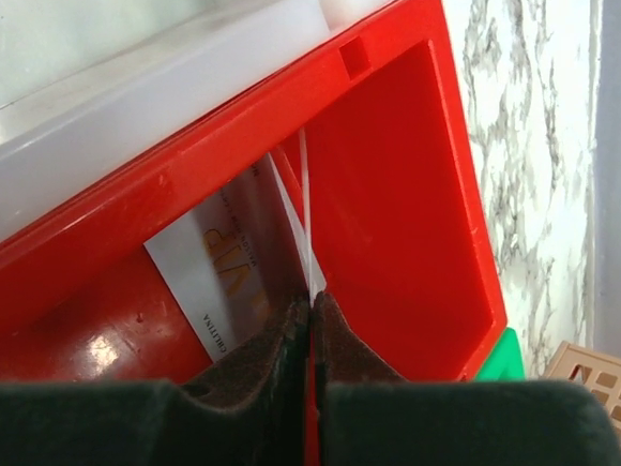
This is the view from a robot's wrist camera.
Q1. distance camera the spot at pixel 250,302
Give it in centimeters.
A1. 18.0 cm

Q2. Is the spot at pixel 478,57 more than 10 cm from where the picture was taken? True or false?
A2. true

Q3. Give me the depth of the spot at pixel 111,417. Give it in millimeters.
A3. 32 mm

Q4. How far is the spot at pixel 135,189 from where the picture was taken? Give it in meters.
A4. 0.071 m

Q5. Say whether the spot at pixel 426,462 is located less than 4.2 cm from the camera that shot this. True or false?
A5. true

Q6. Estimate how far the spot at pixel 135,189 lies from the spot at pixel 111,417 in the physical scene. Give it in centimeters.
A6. 4.5 cm

